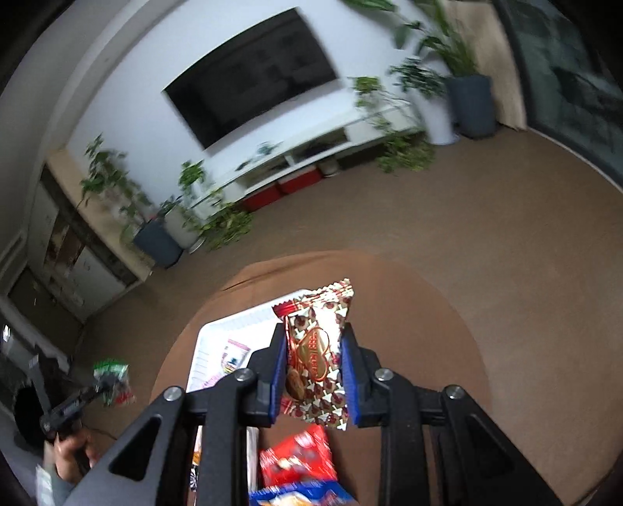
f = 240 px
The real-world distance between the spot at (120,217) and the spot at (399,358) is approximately 9 feet.
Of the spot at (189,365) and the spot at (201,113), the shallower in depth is the spot at (189,365).
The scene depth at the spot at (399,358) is 1 foot.
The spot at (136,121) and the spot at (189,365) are 7 feet apart.
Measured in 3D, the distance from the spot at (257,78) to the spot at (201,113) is 2 feet.
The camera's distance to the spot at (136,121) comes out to 5 feet.
